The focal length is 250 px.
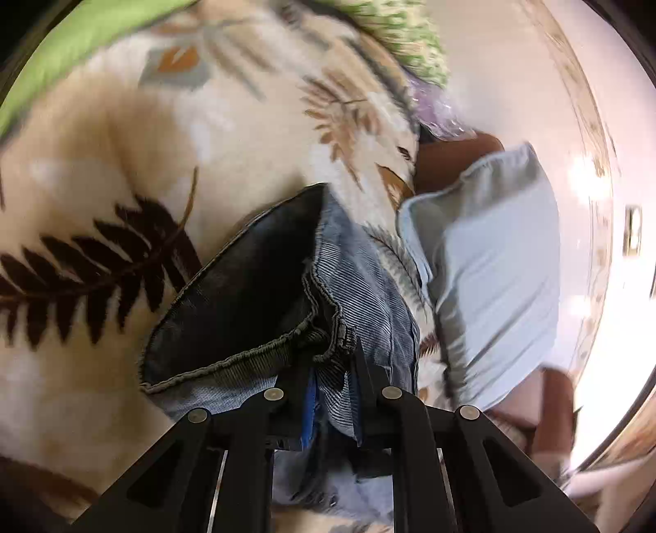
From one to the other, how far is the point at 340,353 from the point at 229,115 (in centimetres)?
13.5

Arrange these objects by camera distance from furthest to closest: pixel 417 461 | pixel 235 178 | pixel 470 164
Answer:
1. pixel 470 164
2. pixel 235 178
3. pixel 417 461

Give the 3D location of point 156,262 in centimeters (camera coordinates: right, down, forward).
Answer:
(-7.3, -0.7, 8.6)

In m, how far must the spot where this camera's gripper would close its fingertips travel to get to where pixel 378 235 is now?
0.140

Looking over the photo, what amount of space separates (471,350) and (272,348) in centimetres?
39.1

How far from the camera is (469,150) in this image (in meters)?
0.425

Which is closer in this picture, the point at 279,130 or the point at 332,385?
the point at 332,385

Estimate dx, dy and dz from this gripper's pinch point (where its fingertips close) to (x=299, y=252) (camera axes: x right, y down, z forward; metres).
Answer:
(-0.017, -0.049, 0.006)

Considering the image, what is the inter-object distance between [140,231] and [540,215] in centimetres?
50.0

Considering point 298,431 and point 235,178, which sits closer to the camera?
point 298,431

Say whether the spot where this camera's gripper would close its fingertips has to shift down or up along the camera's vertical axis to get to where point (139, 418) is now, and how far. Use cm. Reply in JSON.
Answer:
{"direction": "down", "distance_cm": 2.5}

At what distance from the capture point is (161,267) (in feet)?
0.291

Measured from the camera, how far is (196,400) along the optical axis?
84 millimetres

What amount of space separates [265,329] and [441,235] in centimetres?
29.9

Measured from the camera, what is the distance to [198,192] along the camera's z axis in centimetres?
10.1

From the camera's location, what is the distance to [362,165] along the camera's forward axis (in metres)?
0.215

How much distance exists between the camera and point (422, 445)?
2.04 inches

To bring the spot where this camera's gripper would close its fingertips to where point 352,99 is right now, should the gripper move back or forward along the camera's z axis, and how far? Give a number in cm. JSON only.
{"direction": "forward", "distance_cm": 7.2}

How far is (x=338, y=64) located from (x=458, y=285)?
32.4 centimetres

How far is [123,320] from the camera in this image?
7.4 cm

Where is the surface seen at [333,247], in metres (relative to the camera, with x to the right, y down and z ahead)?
(0.001, -0.016, 0.125)

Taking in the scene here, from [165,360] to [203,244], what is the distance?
0.179 feet

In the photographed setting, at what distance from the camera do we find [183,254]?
97 millimetres

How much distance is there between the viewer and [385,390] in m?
0.077

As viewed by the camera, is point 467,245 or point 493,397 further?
point 493,397

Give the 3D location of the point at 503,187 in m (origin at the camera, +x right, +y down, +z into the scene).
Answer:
(0.296, -0.158, 0.338)

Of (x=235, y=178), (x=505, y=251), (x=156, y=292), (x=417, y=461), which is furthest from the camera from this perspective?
(x=505, y=251)
